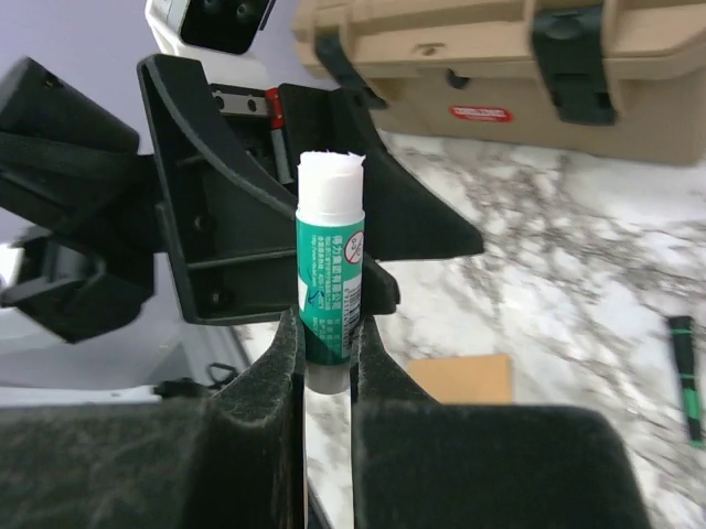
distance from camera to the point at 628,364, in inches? It's about 14.4in away.
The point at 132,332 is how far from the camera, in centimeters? 74.3cm, roughly.
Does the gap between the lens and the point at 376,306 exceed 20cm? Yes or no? No
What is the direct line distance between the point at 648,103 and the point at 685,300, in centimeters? Looks like 16.6cm.
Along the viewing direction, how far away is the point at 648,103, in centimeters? Maybe 33.5cm.
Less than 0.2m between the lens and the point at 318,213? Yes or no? Yes
